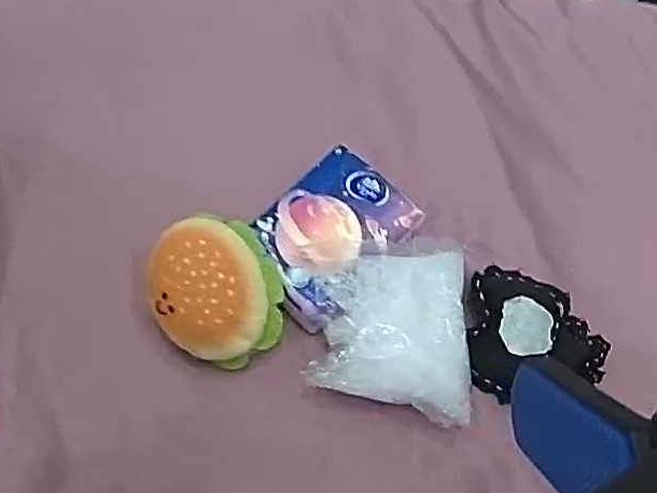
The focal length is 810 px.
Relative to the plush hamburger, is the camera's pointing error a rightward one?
yes
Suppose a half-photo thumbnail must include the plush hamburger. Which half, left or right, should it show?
left
